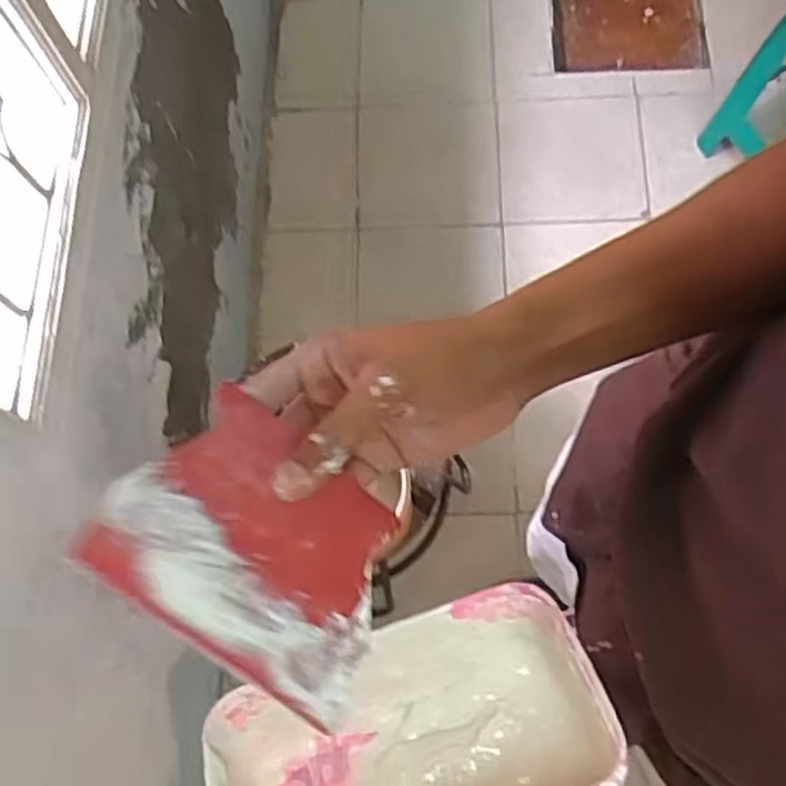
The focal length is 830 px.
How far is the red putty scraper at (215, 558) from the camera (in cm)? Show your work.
Opposite edges: (111, 484), (357, 664)
Real size: about 12.9 cm
Size in the image = sqrt((357 - 111)^2 + (664 - 484)^2) = 305 px
Depth = focal length * real size / size in the image = 830 * 12.9 / 305 = 35.1 cm
